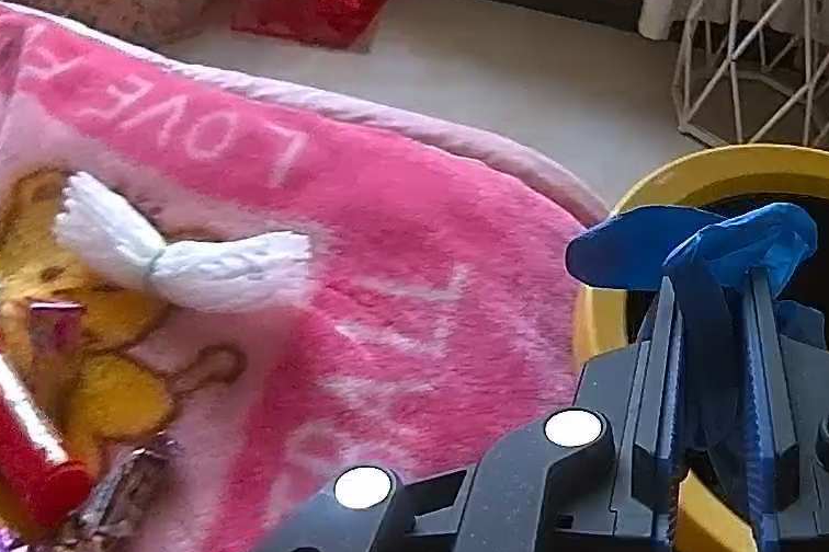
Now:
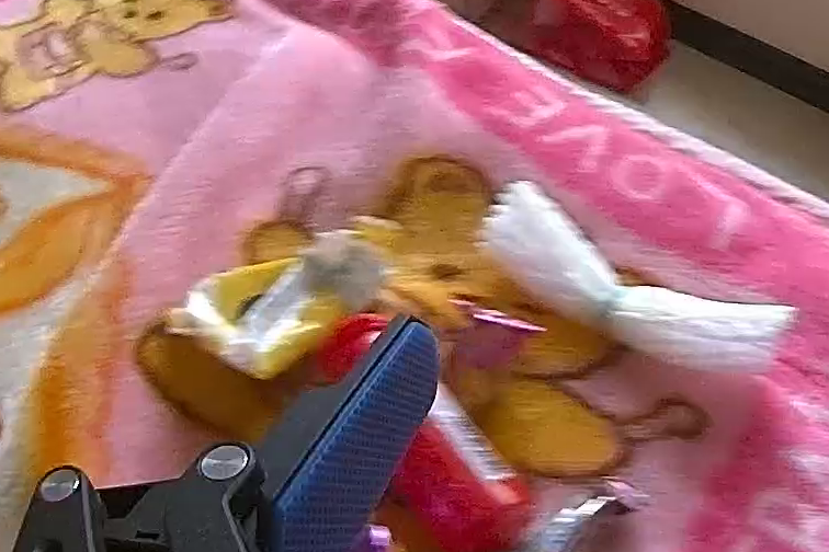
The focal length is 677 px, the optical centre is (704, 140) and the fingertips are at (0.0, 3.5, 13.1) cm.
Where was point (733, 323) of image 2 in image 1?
[228, 259]
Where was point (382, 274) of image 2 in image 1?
out of view
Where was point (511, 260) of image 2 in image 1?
[81, 247]
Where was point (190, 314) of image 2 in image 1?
out of view
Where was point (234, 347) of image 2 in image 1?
out of view
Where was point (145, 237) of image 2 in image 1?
out of view
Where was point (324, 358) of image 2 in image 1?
out of view
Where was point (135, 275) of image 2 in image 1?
out of view
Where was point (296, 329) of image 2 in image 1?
out of view
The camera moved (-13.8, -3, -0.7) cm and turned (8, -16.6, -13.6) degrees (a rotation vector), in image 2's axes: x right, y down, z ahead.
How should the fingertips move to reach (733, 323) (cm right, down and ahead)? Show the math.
Match in image 1: (228, 259)
Lens distortion: too large to triangulate
Depth by eye ≈ 26.0 cm
Right of the camera ≈ 1.1 cm
Down from the camera ≈ 7.2 cm
Offset = (right, down, depth) − fingertips = (1.1, 7.2, 26.0) − (0.0, 3.5, 13.1) = (1.1, 3.7, 12.9) cm
Between the fingers? no
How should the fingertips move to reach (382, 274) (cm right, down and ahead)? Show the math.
Match in image 1: out of view, so can't triangulate
Depth by eye ≈ 24.6 cm
Right of the camera ≈ -12.9 cm
Down from the camera ≈ 5.4 cm
Offset = (right, down, depth) − fingertips = (-12.9, 5.4, 24.6) − (0.0, 3.5, 13.1) = (-12.9, 1.9, 11.5) cm
Between the fingers? no
